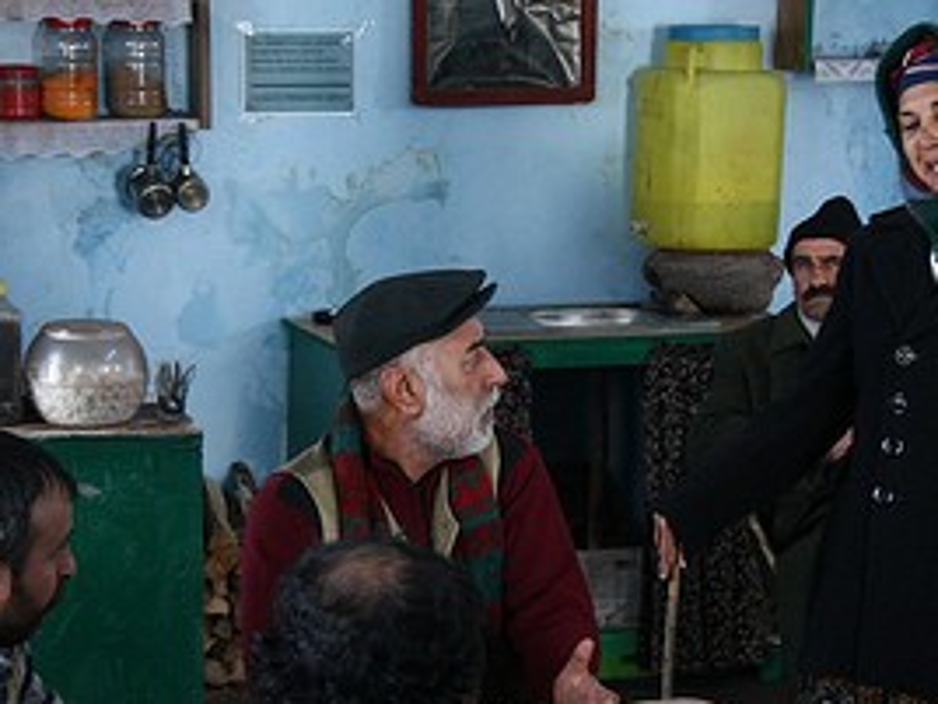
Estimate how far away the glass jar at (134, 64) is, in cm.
634.4
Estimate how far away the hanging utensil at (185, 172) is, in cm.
648.6
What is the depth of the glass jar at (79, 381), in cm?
523.0
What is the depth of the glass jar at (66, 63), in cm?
628.9
